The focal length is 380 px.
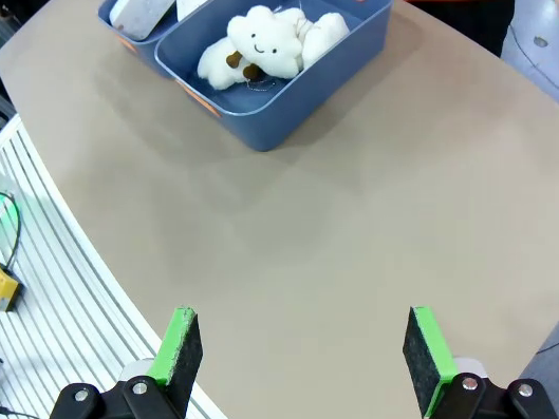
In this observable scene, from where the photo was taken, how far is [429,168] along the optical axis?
43.4cm

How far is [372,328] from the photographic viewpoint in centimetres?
38.3

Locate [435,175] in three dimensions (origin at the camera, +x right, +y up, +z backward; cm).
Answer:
(18.6, 4.2, -42.9)

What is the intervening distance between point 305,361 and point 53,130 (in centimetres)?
54.7

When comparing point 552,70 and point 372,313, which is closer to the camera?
point 372,313

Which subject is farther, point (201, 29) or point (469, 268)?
point (201, 29)

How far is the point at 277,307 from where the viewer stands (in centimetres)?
40.8

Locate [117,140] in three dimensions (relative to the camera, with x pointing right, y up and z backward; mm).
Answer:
(-240, 104, -530)

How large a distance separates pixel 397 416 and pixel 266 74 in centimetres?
46.0

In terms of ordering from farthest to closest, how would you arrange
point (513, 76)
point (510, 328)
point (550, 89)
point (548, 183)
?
point (550, 89), point (513, 76), point (548, 183), point (510, 328)

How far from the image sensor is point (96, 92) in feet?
1.901

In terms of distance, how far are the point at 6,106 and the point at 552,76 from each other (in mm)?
2735

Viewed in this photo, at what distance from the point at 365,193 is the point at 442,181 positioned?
3.77 inches

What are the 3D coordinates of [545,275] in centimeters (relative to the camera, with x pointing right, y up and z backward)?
(30.9, -7.4, -36.4)

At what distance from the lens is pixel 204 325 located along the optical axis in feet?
1.360

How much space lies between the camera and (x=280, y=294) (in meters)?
0.412

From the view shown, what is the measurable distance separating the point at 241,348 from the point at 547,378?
49.35 inches

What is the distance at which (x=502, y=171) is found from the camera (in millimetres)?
416

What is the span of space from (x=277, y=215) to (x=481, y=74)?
0.353 metres

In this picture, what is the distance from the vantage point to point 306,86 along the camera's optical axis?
41.8cm

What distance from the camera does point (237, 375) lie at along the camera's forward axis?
38.9 centimetres

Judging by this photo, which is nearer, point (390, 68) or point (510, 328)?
point (510, 328)

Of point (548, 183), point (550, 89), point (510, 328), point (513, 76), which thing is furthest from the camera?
point (550, 89)
